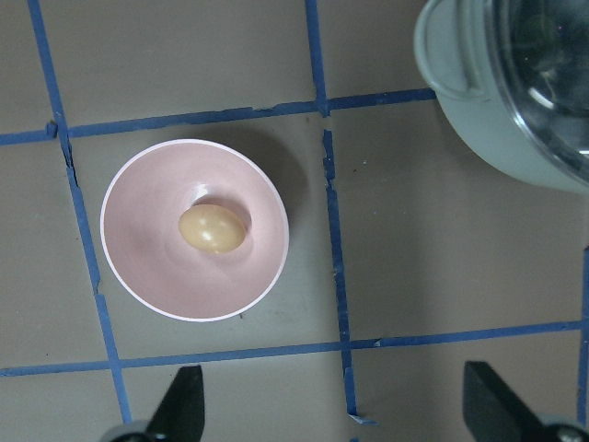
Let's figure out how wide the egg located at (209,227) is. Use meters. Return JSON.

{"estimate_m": 0.058}

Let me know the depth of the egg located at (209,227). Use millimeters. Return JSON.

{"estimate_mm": 370}

